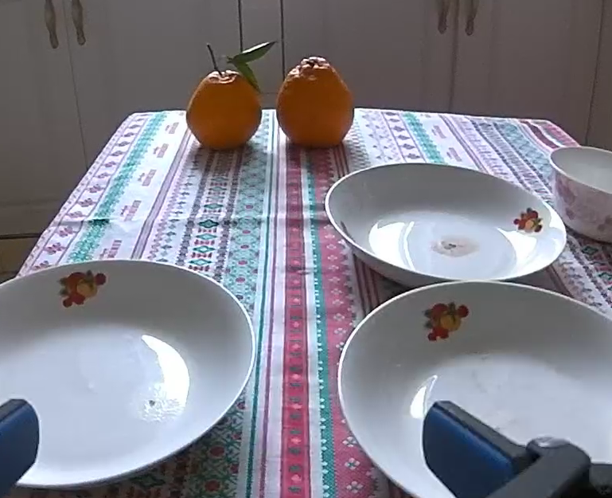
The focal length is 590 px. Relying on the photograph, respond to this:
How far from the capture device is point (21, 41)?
3.665ft

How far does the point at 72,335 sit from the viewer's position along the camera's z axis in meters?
0.33

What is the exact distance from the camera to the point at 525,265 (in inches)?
16.10

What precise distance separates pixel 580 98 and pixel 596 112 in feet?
0.17

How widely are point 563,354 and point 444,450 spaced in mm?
229

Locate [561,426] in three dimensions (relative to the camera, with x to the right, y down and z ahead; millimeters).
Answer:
(136, 91, 281)

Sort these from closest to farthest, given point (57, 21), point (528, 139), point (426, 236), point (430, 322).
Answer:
point (430, 322)
point (426, 236)
point (528, 139)
point (57, 21)

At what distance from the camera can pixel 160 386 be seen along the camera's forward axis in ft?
0.99

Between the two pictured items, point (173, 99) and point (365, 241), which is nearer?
point (365, 241)

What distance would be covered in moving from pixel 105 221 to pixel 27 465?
1.248 feet

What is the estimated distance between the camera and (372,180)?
19.04 inches

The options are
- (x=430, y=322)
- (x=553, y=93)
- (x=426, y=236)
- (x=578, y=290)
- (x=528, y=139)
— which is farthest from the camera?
(x=553, y=93)

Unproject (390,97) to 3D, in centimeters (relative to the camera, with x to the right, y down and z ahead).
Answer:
(19.0, -33.2, 127.2)

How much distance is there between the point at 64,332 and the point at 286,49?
990 mm

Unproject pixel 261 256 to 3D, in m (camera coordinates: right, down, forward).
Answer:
(-0.032, 0.006, 0.428)

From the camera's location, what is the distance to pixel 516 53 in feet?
4.05

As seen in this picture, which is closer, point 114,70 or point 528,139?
point 528,139

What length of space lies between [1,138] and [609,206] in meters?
1.25

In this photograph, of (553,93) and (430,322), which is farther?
(553,93)

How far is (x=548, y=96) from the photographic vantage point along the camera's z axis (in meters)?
1.29

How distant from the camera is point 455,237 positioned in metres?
0.46

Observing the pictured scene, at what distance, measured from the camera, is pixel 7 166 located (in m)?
1.26

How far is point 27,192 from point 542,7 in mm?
1270
